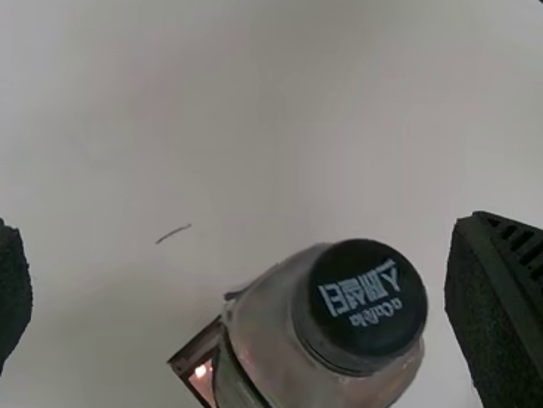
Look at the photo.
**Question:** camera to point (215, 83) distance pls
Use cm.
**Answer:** 40.0 cm

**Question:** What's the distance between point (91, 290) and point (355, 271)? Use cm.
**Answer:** 19.6 cm

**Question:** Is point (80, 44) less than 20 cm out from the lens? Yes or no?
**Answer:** no

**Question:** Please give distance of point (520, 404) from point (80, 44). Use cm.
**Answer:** 37.7 cm

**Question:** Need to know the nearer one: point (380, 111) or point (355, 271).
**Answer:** point (355, 271)

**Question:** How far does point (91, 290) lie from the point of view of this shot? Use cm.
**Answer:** 32.2 cm

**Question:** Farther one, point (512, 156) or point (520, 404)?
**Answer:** point (512, 156)

